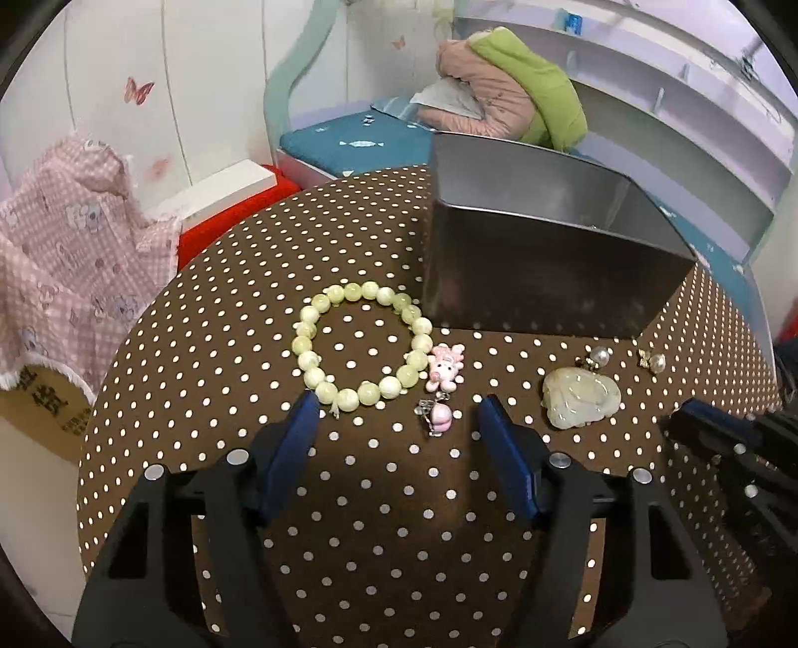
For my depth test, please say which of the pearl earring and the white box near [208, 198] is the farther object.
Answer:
white box
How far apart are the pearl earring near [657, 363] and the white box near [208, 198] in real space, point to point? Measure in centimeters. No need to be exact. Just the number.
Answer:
117
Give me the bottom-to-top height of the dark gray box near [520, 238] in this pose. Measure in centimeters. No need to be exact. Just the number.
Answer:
7
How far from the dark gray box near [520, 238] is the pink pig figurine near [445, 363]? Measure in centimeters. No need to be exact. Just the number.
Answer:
6
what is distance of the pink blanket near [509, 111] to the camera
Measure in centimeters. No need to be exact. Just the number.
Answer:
88
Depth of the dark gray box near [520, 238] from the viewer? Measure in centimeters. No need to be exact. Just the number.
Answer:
11
